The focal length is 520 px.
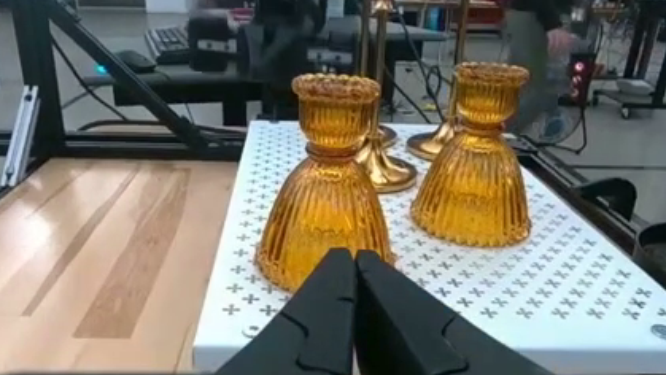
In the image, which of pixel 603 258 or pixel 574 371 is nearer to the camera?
pixel 574 371

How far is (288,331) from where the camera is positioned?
0.068 meters

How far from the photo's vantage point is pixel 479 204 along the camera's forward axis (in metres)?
0.272

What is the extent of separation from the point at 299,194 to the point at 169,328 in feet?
0.799

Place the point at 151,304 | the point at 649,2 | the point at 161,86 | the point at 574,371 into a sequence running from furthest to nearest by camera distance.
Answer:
the point at 649,2, the point at 161,86, the point at 151,304, the point at 574,371

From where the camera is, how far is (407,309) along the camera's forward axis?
0.247ft

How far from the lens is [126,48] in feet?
3.561

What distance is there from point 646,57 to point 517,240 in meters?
5.388

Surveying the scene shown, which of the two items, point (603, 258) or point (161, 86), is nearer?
point (603, 258)

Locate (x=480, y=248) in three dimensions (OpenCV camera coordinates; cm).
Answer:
(7.9, 3.3, 28.2)

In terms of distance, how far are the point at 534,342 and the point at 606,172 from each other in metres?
3.592

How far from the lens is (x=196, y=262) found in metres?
0.506

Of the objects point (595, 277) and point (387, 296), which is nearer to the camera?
point (387, 296)

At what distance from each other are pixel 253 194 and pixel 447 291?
142 mm

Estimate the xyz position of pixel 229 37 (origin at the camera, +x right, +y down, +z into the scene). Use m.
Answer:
(-0.113, -0.164, 0.558)

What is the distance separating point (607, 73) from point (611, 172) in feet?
6.581

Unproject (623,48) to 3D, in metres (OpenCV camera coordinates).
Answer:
(2.653, -1.273, 4.827)

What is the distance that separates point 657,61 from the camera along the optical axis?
186.76 inches

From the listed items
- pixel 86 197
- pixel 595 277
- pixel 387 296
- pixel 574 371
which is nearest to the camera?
pixel 387 296

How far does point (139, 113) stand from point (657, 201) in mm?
3041

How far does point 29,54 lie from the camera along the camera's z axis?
0.693 meters

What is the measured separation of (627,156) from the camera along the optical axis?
3.675m

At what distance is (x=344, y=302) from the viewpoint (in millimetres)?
78
